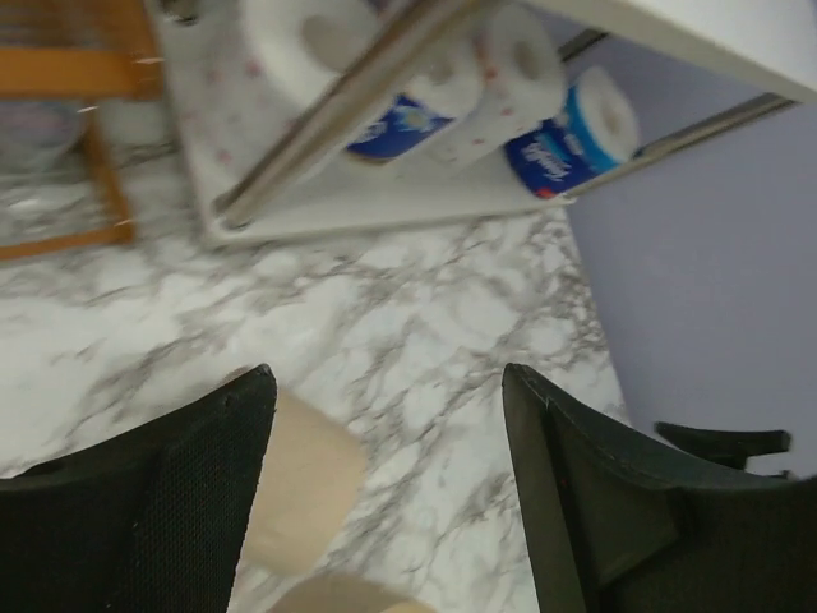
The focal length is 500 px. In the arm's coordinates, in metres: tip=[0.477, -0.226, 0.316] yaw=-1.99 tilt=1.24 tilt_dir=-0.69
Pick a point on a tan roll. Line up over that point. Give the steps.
Tan roll: at (313, 473)
Spot straight below the gripper: (154, 422)
Gap right in the picture ≈ 0.079 m
Gap up in the picture ≈ -0.035 m
Picture right, in the arm's axes = (cos(yaw), sin(yaw)) = (cos(-1.99), sin(-1.99)) = (-0.407, -0.913)
Picture up, in the arm's axes = (-sin(yaw), cos(yaw)) = (0.913, -0.407)
Move = gap right · picture right + gap up · picture up = 0.079 · (-0.407, -0.913) + (-0.035) · (0.913, -0.407) = (-0.064, -0.058) m
New position = tip + move = (0.477, -0.226) + (-0.064, -0.058) = (0.413, -0.284) m
Length of the move = √((-0.064)² + (-0.058)²) = 0.086 m
Lined up to begin with (within 0.02 m)? 0.086 ≥ 0.02, so no
